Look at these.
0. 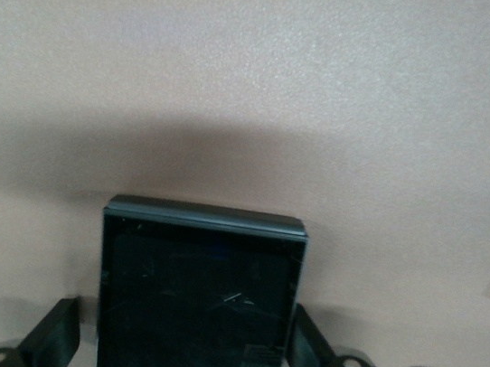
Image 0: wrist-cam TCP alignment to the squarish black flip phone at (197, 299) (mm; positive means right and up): [7, 21]
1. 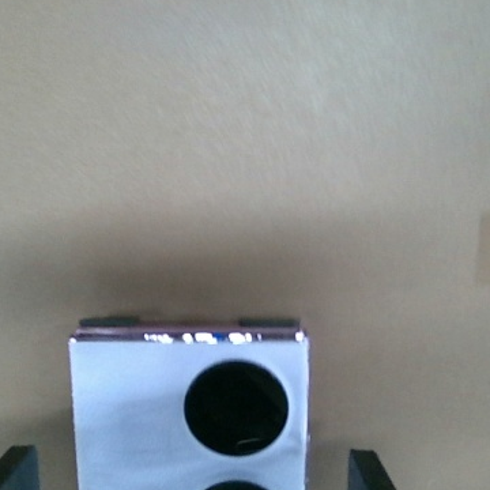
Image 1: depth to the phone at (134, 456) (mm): 143
